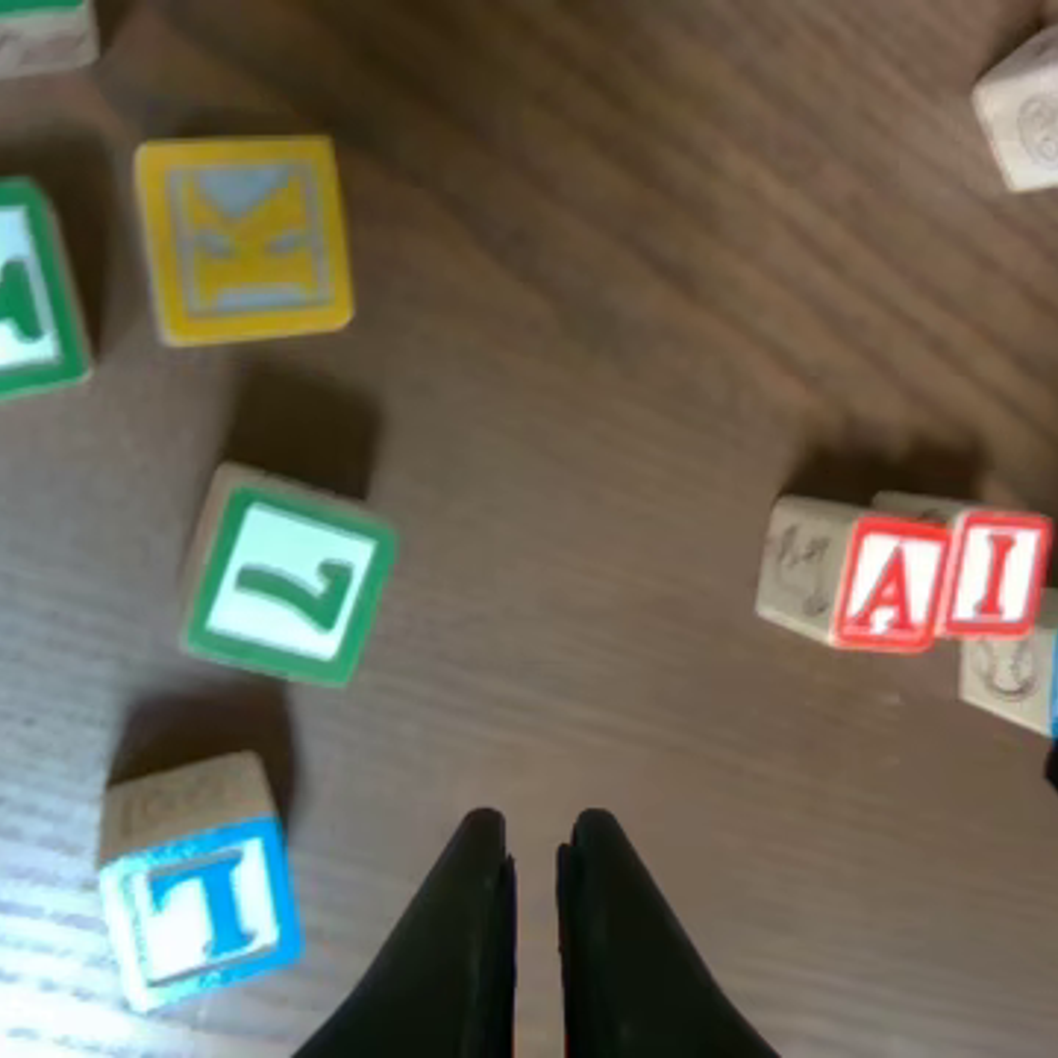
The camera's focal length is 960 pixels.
If the image were flipped left-to-right, on which side of the red-edged block at (897,545) would the yellow cube at (239,195) be, right or left?
right
Using only one horizontal arrow key, which one, right or left, walks a crosshair from the red-edged block at (897,545) onto the yellow cube at (239,195)?
left
